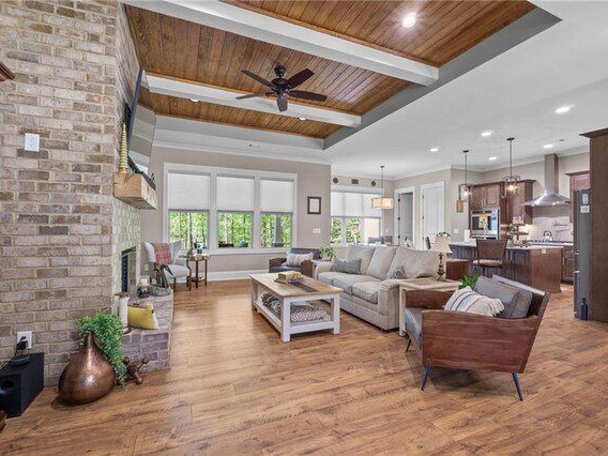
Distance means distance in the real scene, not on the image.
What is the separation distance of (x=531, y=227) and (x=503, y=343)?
6762 millimetres

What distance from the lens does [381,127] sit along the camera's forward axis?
520cm

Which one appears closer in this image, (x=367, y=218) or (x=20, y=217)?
(x=20, y=217)

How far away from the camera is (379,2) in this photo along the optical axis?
2.63 m

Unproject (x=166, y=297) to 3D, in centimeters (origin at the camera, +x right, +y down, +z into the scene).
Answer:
(-151, 76, 340)

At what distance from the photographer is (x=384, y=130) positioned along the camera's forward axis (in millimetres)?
5312

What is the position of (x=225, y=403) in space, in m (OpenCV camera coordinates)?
(-0.54, 1.19, 2.10)

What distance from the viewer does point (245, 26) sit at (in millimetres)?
2742

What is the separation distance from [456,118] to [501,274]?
321cm

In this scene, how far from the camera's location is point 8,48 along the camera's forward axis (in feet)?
7.04

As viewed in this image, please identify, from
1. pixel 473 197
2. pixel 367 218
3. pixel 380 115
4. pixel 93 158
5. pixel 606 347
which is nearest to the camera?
pixel 93 158

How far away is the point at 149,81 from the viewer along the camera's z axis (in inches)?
156

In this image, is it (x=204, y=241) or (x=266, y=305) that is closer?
(x=266, y=305)

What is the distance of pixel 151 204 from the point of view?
133 inches

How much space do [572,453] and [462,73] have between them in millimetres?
3326

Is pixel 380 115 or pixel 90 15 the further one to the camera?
pixel 380 115

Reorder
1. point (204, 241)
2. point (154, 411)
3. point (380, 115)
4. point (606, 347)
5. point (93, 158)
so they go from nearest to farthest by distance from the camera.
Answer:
point (154, 411)
point (93, 158)
point (606, 347)
point (380, 115)
point (204, 241)

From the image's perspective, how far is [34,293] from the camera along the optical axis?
7.25ft

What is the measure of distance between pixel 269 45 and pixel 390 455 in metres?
3.68

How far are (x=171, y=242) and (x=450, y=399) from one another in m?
5.63

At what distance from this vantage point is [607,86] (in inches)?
145

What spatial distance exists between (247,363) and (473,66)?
12.0 ft

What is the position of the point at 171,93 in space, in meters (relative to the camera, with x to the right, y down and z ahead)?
(-1.78, -1.81, 4.16)
